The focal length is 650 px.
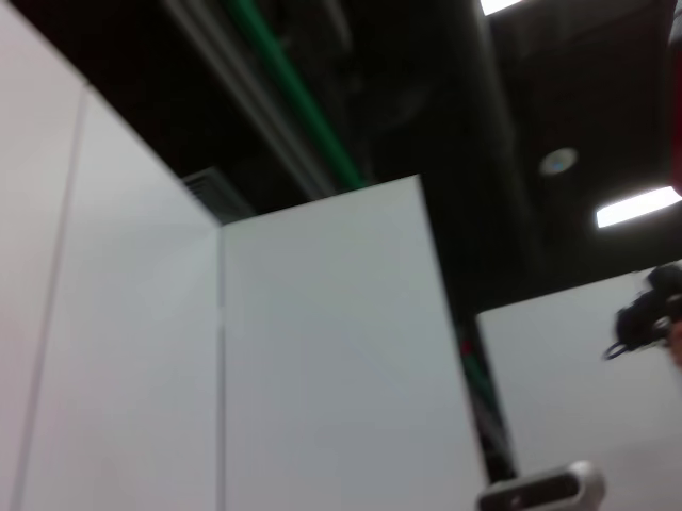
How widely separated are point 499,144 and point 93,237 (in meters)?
3.36

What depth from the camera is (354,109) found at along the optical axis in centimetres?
371.1

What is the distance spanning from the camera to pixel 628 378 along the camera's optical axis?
139.7 centimetres

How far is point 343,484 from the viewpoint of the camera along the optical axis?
0.91 metres

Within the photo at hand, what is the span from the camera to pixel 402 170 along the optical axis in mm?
4244

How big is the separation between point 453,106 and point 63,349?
11.023 ft

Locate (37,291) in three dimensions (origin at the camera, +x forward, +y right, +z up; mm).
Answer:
(750, -339, -38)

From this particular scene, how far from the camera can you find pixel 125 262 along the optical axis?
0.94 m

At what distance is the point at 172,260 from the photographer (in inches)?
42.11

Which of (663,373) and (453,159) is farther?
(453,159)

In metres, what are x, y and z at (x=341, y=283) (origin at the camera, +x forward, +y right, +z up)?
(1.127, 0.013, -0.044)

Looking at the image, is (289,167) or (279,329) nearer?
(279,329)

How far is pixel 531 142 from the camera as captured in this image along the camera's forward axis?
429.8 centimetres

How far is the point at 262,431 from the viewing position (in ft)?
3.27

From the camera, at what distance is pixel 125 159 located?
1.03 meters

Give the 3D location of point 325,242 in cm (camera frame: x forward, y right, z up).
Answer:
(120.1, -1.6, 3.0)

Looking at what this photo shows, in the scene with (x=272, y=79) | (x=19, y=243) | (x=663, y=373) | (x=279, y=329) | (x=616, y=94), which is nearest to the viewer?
(x=19, y=243)

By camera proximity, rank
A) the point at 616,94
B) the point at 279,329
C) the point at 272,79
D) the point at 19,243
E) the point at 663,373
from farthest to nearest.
the point at 616,94 → the point at 272,79 → the point at 663,373 → the point at 279,329 → the point at 19,243

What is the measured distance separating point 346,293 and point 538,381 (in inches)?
23.20

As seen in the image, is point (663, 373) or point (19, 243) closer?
point (19, 243)

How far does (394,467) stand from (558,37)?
3354 mm

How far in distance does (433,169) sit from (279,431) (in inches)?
135.40

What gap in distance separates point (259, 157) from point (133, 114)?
2.084 feet
